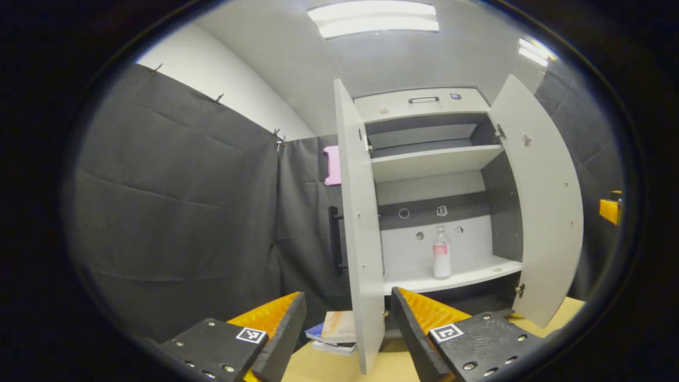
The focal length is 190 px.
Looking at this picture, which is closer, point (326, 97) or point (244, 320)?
point (244, 320)

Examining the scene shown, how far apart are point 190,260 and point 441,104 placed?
129.3cm

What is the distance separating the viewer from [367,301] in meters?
0.307

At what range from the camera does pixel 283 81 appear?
7.148ft

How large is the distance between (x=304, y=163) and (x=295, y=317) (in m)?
1.440

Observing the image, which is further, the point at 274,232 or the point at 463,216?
the point at 274,232

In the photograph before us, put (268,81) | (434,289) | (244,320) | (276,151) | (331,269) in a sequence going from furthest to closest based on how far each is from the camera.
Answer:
(268,81), (276,151), (331,269), (434,289), (244,320)

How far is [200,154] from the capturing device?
30.18 inches

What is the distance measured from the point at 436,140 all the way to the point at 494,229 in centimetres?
55.2

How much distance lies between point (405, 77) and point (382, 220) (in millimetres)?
2330

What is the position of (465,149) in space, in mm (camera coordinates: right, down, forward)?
(445, -176, 530)

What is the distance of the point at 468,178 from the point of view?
0.737 m

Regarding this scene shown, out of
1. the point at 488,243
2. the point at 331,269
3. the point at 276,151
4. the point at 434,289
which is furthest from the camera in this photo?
the point at 276,151

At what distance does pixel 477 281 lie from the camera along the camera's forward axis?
407mm

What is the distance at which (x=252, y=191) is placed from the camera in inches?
43.64

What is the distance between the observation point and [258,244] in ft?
3.320

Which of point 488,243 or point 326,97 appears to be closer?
point 488,243

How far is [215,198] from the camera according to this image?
81.7 cm

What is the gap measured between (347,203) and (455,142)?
777mm

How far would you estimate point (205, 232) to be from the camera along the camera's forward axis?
0.701 metres

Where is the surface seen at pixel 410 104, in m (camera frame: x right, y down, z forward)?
(0.278, -0.391, 0.619)

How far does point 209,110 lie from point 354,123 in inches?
39.89

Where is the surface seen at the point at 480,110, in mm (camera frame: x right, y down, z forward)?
(559, -379, 504)
